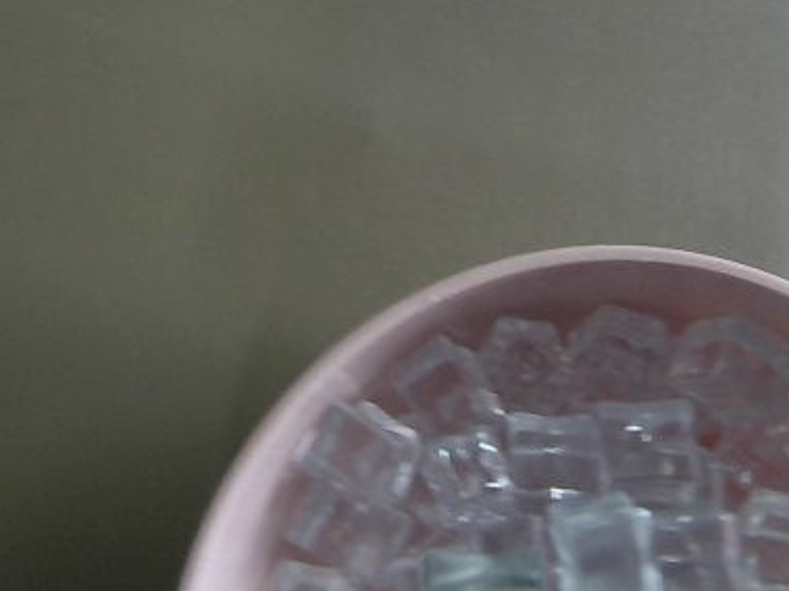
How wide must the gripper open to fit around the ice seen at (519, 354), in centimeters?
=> approx. 2.3 centimeters
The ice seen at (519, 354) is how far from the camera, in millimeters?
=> approx. 270 millimeters
